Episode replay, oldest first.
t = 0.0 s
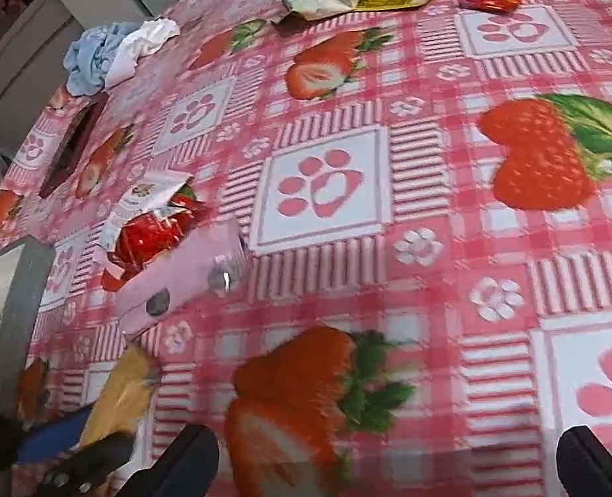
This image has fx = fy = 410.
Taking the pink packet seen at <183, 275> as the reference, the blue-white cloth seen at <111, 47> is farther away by 304 mm.
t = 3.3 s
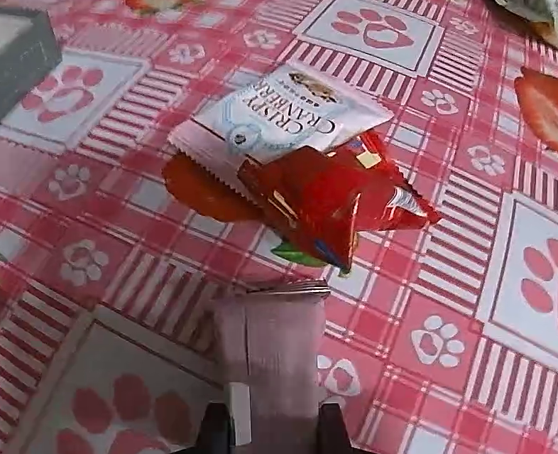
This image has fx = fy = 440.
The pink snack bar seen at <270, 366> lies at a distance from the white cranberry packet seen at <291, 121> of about 91 mm.
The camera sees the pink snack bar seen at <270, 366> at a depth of 116 mm.
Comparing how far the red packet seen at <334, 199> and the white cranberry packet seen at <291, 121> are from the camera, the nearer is the red packet.
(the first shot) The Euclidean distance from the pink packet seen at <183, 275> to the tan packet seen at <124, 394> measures 69 mm.
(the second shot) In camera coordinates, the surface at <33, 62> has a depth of 196 mm.
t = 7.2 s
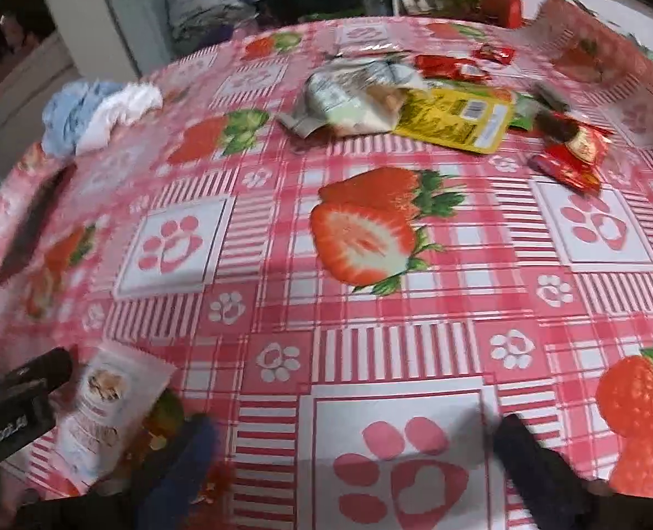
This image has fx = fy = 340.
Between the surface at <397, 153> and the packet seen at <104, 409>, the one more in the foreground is the packet seen at <104, 409>.
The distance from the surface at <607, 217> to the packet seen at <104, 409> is 282 mm.
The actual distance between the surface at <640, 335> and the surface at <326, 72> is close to 237 mm.
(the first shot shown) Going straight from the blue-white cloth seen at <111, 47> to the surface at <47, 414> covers 509 mm.
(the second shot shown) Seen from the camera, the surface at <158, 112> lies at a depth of 191 mm.
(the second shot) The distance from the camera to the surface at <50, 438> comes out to 115 mm.
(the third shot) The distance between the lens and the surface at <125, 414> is 114 mm.
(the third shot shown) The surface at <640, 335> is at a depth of 108 mm.
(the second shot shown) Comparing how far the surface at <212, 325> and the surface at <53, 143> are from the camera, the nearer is the surface at <212, 325>.
